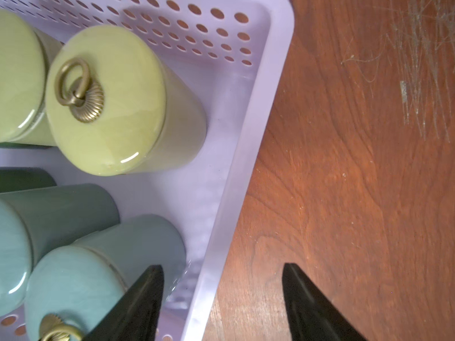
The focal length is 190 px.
Nudging the tea canister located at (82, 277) sideways with fingers on its left side in the camera's view: away from the gripper or toward the gripper? Answer: toward the gripper
Is the gripper's horizontal pixel coordinate smaller or larger than the tea canister's, when x is measured from the left edge of the camera image? Answer: larger
